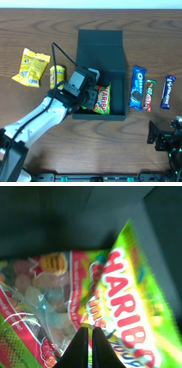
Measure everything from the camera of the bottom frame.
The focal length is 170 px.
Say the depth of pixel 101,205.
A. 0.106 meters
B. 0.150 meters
B. 0.150 meters
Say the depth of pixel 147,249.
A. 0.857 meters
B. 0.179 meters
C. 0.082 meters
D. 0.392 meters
B. 0.179 meters
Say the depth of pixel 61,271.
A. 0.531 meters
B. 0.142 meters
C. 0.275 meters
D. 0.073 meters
B. 0.142 meters
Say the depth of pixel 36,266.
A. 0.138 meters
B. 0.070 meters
A. 0.138 meters
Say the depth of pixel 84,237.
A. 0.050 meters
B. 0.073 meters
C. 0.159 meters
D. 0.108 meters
C. 0.159 meters
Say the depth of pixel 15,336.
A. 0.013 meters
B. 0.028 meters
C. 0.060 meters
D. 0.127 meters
D. 0.127 meters
